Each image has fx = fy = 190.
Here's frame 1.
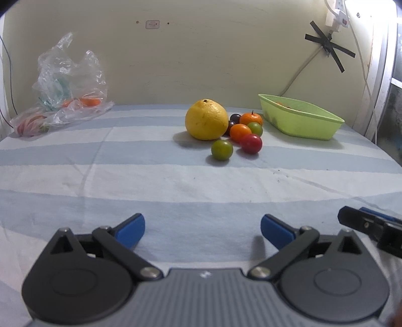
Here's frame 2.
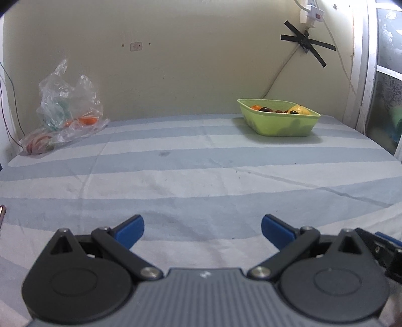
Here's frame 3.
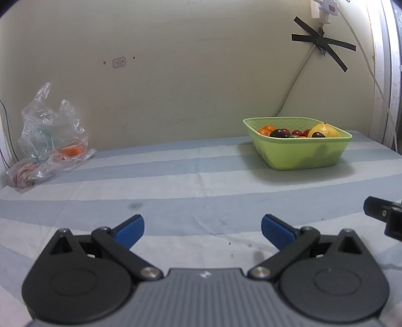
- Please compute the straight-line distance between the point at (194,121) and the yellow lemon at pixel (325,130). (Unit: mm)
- about 285 mm
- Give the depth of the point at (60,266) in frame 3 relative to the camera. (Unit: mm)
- about 49 mm
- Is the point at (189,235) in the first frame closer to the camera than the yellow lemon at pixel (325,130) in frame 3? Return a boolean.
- true
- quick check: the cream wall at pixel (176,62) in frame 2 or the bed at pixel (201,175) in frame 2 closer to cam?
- the bed
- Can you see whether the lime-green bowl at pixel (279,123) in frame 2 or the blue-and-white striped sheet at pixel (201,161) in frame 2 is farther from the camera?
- the lime-green bowl
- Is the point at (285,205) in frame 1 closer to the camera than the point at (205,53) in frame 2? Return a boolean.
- true
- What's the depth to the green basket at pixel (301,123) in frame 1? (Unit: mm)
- about 303 mm
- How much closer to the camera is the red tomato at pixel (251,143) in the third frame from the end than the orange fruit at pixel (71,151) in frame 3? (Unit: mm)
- 118 mm
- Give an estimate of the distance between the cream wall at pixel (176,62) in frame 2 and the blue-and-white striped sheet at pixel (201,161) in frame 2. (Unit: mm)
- about 324 mm
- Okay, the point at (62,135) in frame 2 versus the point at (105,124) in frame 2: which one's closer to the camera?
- the point at (62,135) in frame 2
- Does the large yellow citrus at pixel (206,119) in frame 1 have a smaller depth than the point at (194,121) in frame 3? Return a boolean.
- true
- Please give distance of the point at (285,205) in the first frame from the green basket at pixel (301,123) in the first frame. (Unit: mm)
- about 198 mm
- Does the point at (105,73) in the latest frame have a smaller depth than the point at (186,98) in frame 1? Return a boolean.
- true
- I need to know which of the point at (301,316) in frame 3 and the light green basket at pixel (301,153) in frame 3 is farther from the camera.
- the light green basket at pixel (301,153) in frame 3
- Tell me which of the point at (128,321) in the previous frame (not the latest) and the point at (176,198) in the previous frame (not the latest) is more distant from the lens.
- the point at (176,198) in the previous frame (not the latest)
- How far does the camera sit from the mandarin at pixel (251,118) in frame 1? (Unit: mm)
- about 304 mm
